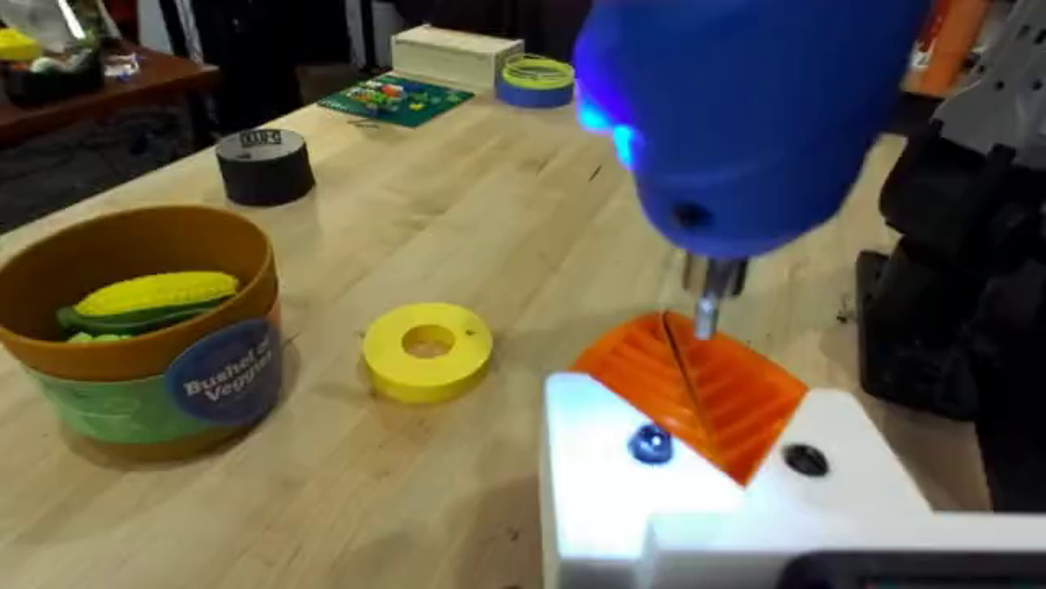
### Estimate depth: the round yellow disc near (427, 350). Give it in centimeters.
roughly 42.3 centimeters

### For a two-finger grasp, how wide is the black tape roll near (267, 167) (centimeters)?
roughly 8.3 centimeters

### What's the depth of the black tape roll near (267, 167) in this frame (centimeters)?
roughly 56.8 centimeters

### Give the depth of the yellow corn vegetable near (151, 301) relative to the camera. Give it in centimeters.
roughly 34.4 centimeters

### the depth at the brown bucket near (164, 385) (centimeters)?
roughly 29.7 centimeters

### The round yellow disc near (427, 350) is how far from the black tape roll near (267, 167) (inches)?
roughly 11.0 inches

